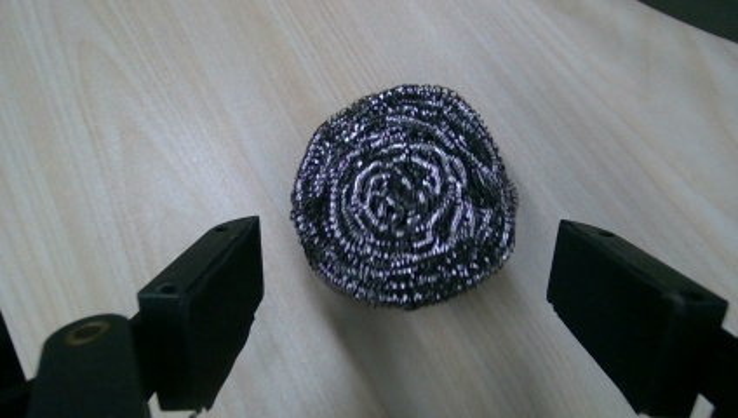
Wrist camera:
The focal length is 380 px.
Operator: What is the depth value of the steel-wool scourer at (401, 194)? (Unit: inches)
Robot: That's 3.6 inches.
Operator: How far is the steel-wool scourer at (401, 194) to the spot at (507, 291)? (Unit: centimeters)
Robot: Just about 5.8 centimeters.
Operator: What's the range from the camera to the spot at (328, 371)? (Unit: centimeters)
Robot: About 12.6 centimeters from the camera.
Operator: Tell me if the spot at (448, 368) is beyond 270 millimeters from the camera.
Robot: nope
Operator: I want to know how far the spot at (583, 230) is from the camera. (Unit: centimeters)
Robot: 8.3 centimeters, roughly.
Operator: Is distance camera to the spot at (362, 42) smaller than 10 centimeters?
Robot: nope
